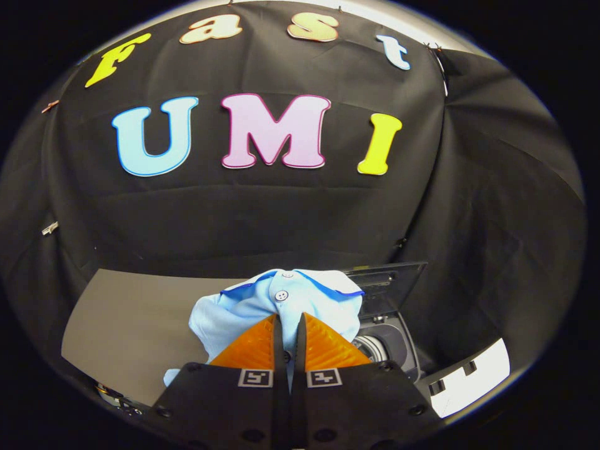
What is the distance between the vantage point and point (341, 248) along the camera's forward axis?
101.9 centimetres

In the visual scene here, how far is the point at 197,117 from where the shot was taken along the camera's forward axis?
523 millimetres

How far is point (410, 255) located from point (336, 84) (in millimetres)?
1041

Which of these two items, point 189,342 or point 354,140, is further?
point 354,140

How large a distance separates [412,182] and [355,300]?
0.916m

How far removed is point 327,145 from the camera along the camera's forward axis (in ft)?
2.295

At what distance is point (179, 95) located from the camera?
0.443m

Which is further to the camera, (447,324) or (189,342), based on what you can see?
(447,324)

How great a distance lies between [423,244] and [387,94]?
85.3 centimetres

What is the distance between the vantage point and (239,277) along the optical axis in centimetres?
97.2

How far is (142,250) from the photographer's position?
2.368 ft

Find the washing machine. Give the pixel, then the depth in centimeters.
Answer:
(388, 344), 47.8 centimeters

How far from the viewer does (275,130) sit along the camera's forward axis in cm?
62.8

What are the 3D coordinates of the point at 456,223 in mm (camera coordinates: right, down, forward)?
(738, -19, 760)

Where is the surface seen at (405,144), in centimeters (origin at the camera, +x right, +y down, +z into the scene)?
(46.2, -40.5, 74.4)

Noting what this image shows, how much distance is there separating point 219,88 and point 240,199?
1.583 feet

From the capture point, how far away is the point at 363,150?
0.736m

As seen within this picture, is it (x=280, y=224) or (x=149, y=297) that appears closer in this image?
(x=149, y=297)

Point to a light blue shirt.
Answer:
[275,306]
